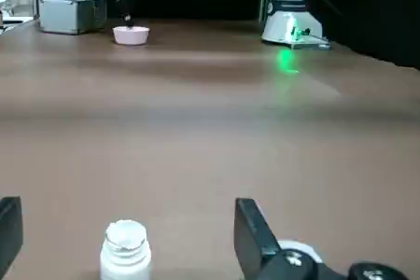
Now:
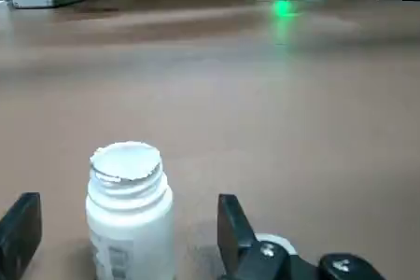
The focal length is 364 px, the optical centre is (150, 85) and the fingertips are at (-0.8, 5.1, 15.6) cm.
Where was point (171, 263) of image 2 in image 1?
out of view
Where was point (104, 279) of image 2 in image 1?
out of view
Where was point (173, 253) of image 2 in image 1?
out of view
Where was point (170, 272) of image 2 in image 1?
out of view
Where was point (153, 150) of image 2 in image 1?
[142, 228]
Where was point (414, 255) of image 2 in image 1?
out of view
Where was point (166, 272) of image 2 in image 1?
out of view
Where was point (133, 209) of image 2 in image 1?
[127, 264]
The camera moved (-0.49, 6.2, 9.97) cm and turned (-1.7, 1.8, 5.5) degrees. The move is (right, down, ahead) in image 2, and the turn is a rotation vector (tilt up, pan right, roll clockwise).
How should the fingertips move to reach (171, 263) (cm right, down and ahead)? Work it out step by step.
Same point in image 1: out of view, so can't triangulate
Depth: about 13.9 cm
Right of the camera = (x - centre x) * depth / focal length = (171 - 150) * 13.9 / 364 = 0.8 cm
Down from the camera = (y - centre y) * depth / focal length = (263 - 85) * 13.9 / 364 = 6.8 cm
From the fingertips = (right, down, depth) - fingertips = (0.8, 6.8, 13.9) - (-0.8, 5.1, 15.6) = (1.6, 1.7, -1.7) cm
Between the fingers? maybe
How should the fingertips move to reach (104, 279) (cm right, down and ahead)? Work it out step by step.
Same point in image 1: out of view, so can't triangulate
Depth: about 13.7 cm
Right of the camera = (x - centre x) * depth / focal length = (104 - 150) * 13.7 / 364 = -1.7 cm
Down from the camera = (y - centre y) * depth / focal length = (279 - 85) * 13.7 / 364 = 7.3 cm
From the fingertips = (right, down, depth) - fingertips = (-1.7, 7.3, 13.7) - (-0.8, 5.1, 15.6) = (-0.9, 2.2, -1.9) cm
Between the fingers? no
